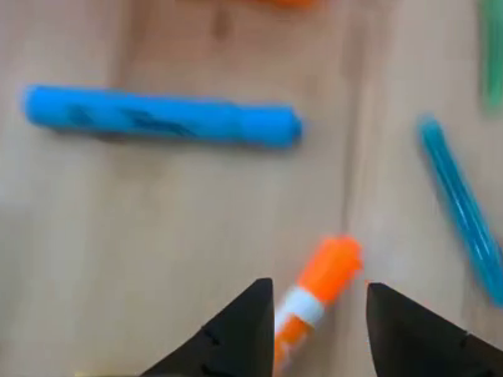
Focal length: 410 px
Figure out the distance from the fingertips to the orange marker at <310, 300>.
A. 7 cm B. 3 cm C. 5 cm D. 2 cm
C
